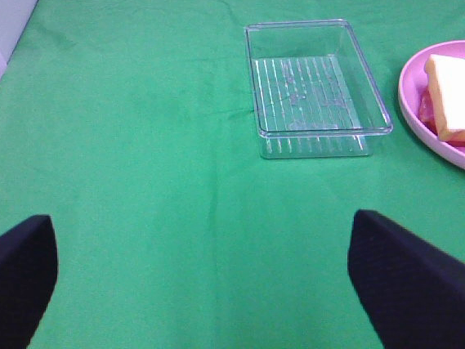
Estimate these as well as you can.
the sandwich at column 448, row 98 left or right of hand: right
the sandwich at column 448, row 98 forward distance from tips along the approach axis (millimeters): 308
